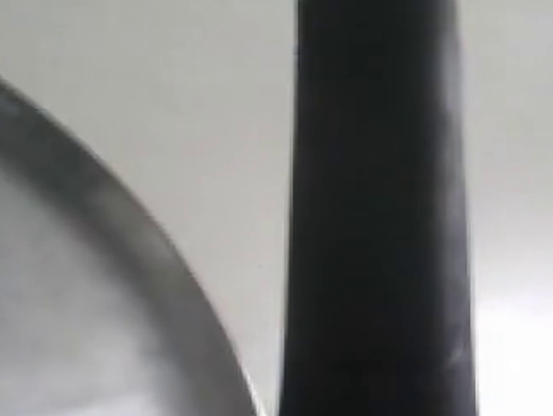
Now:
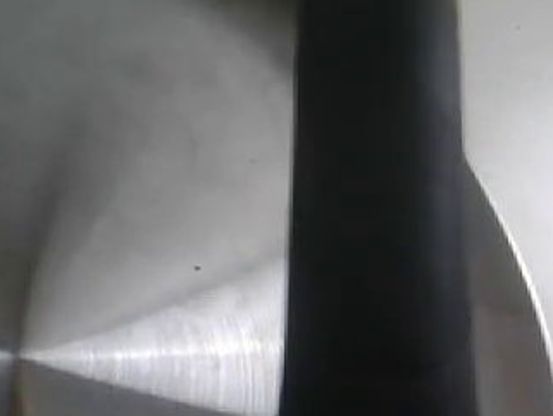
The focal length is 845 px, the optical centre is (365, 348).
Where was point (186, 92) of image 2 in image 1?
out of view
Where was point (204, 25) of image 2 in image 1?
out of view
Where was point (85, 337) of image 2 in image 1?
out of view
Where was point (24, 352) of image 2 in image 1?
out of view
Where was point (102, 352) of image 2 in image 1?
out of view
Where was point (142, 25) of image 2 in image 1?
out of view
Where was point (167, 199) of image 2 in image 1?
out of view
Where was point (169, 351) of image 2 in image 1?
out of view
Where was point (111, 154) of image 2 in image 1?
out of view
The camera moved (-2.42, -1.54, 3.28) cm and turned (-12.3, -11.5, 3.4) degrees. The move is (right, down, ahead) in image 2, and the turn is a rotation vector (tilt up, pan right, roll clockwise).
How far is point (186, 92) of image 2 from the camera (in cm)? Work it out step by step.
Same point in image 1: out of view, so can't triangulate
Estimated depth ≈ 21.7 cm
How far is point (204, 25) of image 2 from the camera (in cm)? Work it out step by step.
Same point in image 1: out of view, so can't triangulate
Estimated depth ≈ 22.5 cm
